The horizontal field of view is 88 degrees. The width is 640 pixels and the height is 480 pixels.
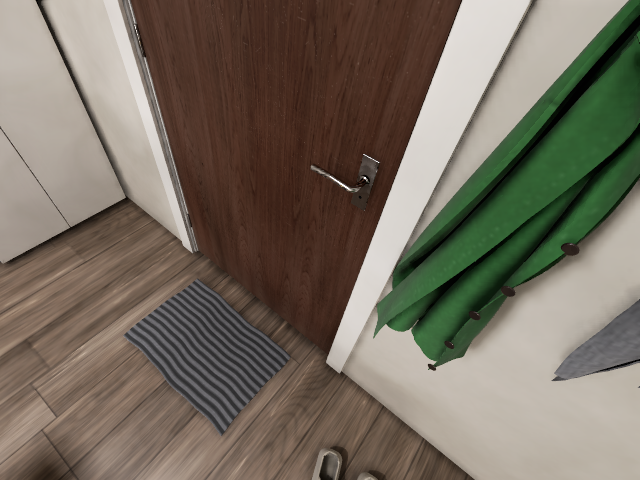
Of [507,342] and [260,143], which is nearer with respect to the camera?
[507,342]

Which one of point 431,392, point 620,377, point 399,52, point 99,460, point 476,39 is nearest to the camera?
point 476,39

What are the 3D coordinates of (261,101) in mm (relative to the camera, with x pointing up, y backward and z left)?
(344, -831, 145)

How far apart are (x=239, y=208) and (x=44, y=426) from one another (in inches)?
42.82

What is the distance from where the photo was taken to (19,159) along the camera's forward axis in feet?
4.681

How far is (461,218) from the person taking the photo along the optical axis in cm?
47.5

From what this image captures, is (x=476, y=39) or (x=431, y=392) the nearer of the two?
(x=476, y=39)

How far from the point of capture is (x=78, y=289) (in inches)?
62.71

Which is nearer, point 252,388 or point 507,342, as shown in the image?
point 507,342

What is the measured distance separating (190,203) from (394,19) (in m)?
1.202

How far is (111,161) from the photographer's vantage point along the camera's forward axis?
70.48 inches

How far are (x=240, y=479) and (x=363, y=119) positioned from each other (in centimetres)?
128.9

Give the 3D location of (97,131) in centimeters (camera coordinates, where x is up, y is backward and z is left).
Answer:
(53.6, -165.2, 110.0)

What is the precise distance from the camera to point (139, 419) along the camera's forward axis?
1.291 m

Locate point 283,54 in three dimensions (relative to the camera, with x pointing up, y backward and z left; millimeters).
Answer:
(392, -707, 77)

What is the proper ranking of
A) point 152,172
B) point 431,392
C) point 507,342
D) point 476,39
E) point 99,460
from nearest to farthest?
point 476,39 < point 507,342 < point 431,392 < point 99,460 < point 152,172

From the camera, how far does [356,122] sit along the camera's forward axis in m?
0.693

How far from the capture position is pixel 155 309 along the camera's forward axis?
1.564 metres

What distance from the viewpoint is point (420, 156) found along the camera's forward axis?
61.0 centimetres

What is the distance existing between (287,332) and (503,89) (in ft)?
4.411

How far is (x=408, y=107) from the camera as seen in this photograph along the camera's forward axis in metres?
0.604

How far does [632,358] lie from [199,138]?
120.0cm

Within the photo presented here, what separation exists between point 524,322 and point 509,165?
0.452m
